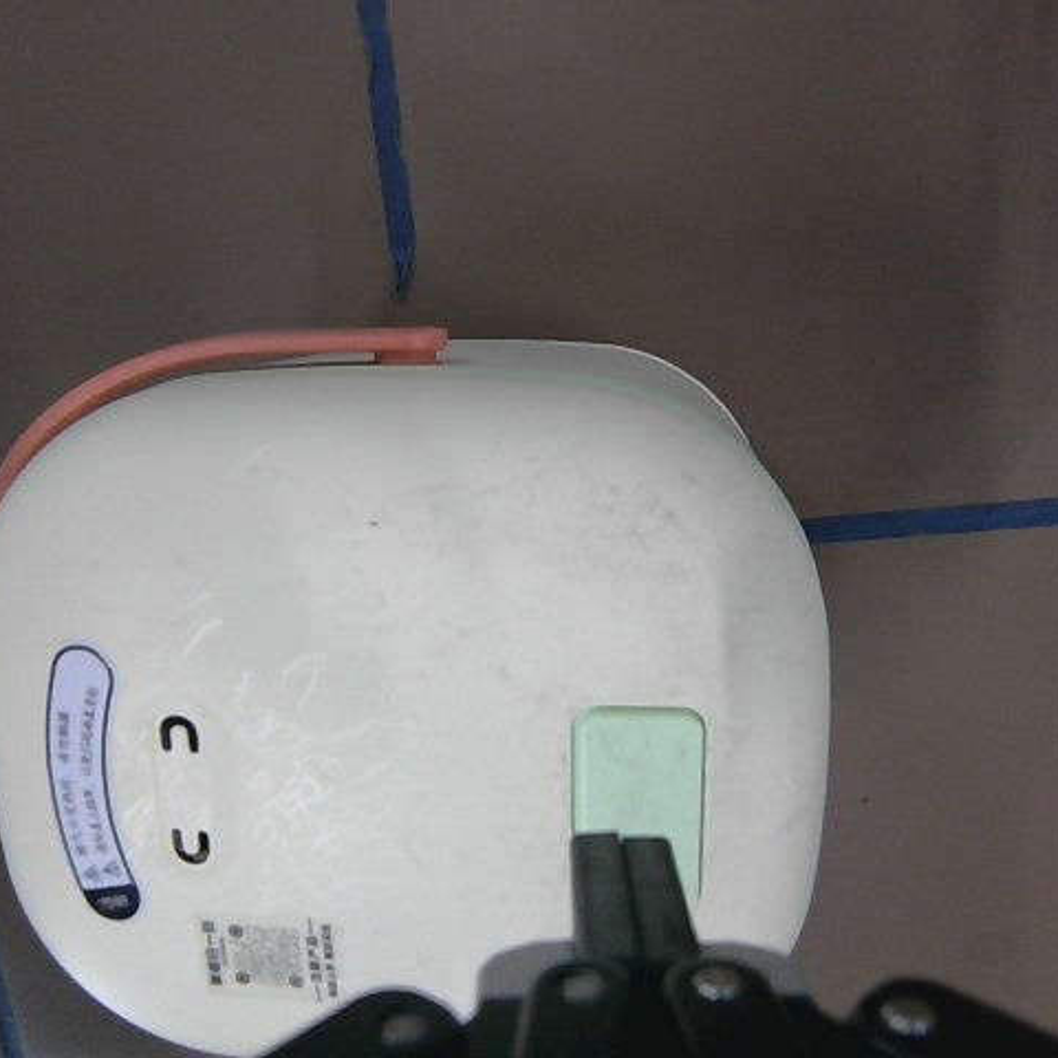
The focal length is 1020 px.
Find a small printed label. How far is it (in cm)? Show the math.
Location: (247, 957)
Opposite edges: (204, 955), (338, 961)
Span in pixels = √((338 - 204)² + (961 - 955)²) = 134 px
Physical span ≈ 3.0 cm
Distance from the camera = focal length · physical span / span in pixels = 1020 · 3.0 / 134 = 22.8 cm
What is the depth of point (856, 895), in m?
0.406
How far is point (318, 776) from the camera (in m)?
0.205
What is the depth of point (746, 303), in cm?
35.3
